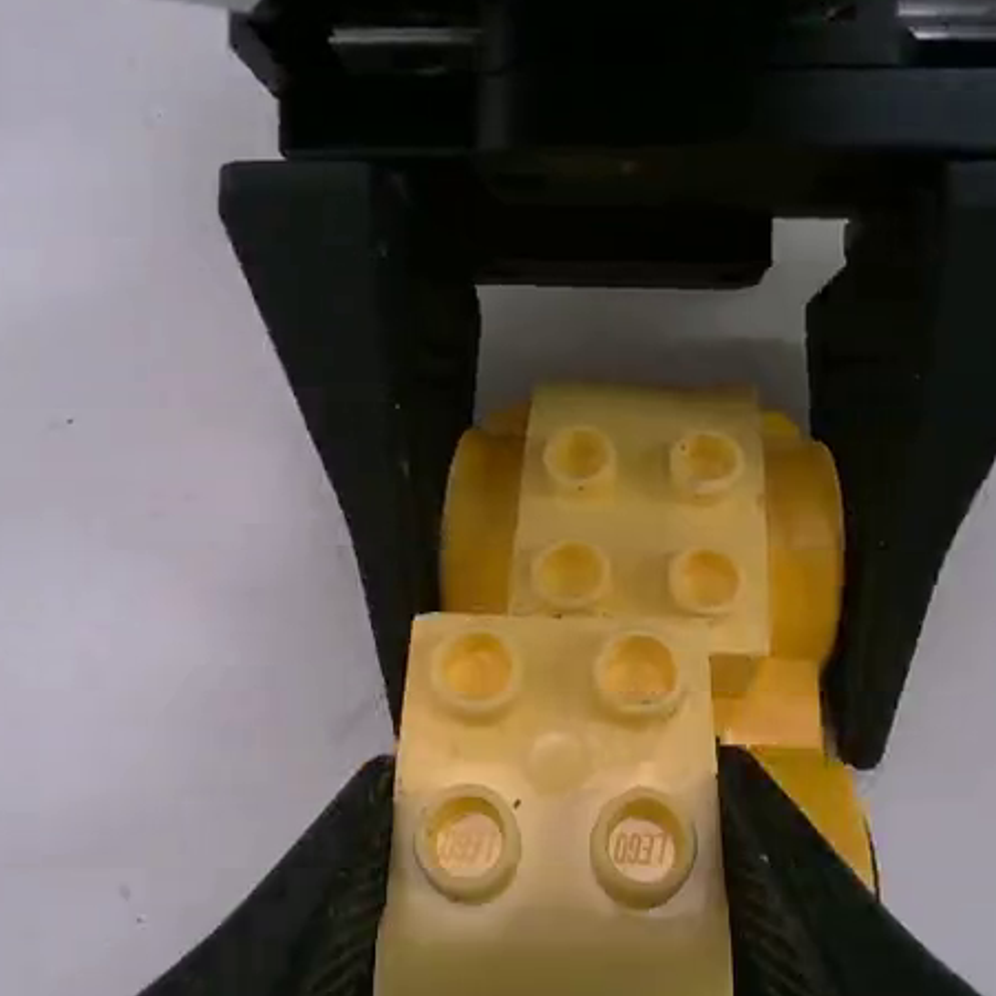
> Tell the distance of the fingers tips to the pale yellow block at (493, 922).
approximately 1.9 centimeters
